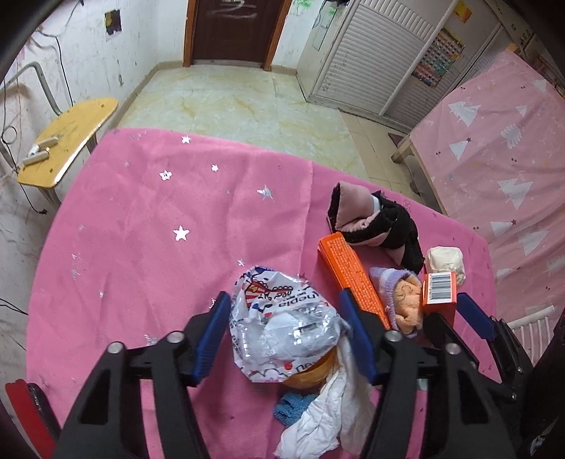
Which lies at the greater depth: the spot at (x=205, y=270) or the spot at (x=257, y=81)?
When the spot at (x=205, y=270) and the spot at (x=257, y=81) are compared by camera distance, the farther is the spot at (x=257, y=81).
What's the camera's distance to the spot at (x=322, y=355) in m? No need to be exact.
Looking through the camera, the spot at (x=322, y=355) is about 0.09 metres away.
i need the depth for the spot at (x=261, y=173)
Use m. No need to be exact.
Relative to the camera, the spot at (x=261, y=173) sits at a depth of 0.18 metres.
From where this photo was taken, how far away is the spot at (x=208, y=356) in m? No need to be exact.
The spot at (x=208, y=356) lies at roughly 0.08 metres from the camera.
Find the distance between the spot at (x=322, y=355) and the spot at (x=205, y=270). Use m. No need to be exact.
The direct distance between the spot at (x=322, y=355) and the spot at (x=205, y=270) works out to 0.09 metres.
